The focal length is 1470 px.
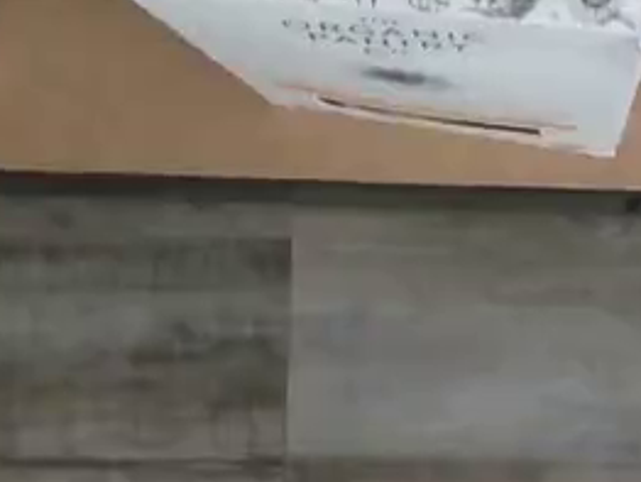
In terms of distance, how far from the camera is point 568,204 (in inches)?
22.08

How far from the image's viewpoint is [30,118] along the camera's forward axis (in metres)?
0.521

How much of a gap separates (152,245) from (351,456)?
11.3cm

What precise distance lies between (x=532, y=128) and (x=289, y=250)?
160mm

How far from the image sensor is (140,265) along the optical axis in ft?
1.925

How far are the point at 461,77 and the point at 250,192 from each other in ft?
0.723

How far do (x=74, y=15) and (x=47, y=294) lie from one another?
0.125 meters

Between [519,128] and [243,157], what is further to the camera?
[243,157]

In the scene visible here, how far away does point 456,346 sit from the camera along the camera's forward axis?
1.850ft

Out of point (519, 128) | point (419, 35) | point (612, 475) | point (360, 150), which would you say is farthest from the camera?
point (612, 475)

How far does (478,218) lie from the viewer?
0.567 metres

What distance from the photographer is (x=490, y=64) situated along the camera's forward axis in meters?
0.354

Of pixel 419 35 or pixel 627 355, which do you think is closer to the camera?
pixel 419 35

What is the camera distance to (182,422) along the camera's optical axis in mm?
579

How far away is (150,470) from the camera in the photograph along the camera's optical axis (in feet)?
1.900

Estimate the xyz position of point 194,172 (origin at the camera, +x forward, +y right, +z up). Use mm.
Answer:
(512, -43, 24)

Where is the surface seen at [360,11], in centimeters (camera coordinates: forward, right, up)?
(32.4, 0.9, 5.1)

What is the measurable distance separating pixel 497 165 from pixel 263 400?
0.473 feet

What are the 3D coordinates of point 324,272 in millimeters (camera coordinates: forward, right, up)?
(575, 1, -12)

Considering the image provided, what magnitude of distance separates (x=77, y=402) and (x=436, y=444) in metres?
0.141

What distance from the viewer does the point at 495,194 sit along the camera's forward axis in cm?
56.6

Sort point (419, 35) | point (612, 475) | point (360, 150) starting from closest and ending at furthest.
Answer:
point (419, 35) → point (360, 150) → point (612, 475)

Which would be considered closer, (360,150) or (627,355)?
(360,150)
